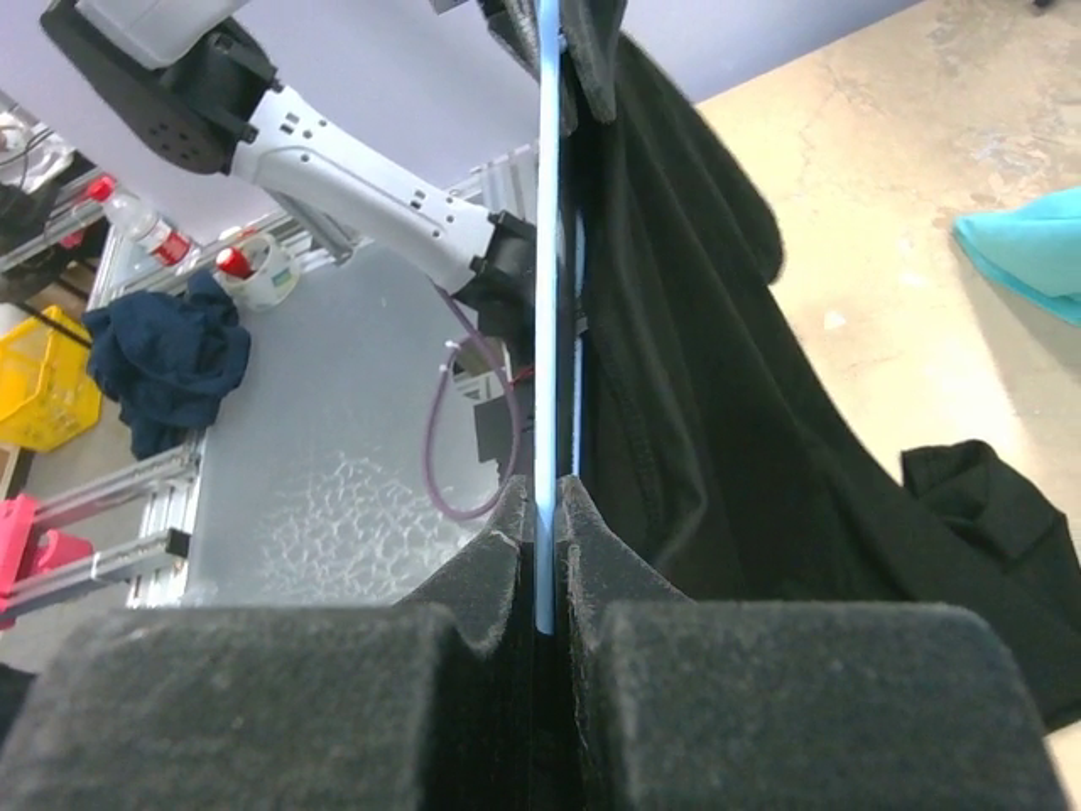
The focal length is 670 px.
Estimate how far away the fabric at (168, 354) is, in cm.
77.8
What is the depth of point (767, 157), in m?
0.676
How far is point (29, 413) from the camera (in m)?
2.260
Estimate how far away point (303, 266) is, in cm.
90.5
